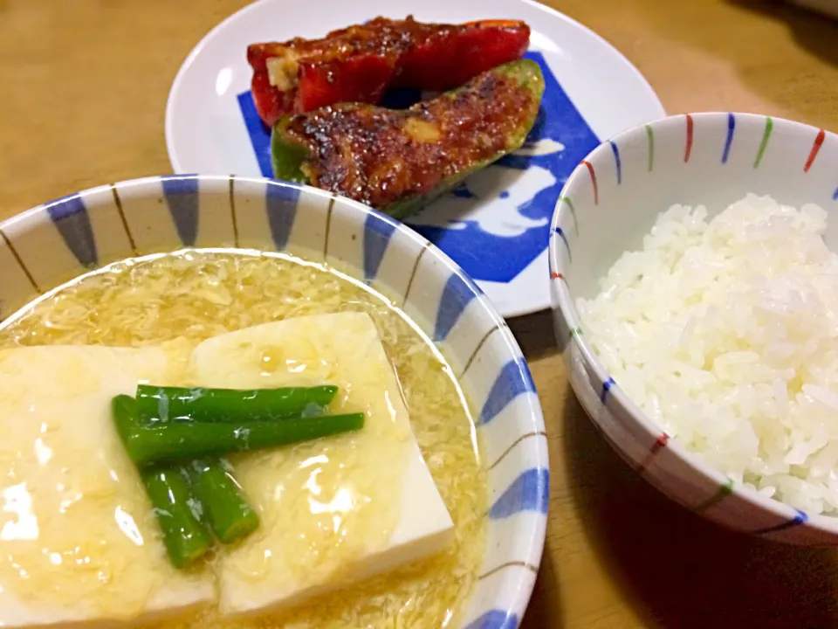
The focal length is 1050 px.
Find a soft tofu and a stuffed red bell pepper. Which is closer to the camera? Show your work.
Soft tofu: at (329, 475), depth ≈ 23.1 cm
Stuffed red bell pepper: at (378, 63), depth ≈ 36.4 cm
Comparison: 23.1 < 36.4
Answer: soft tofu
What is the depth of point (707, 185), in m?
0.30
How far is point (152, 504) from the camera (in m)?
0.23
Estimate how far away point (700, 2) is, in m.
0.46
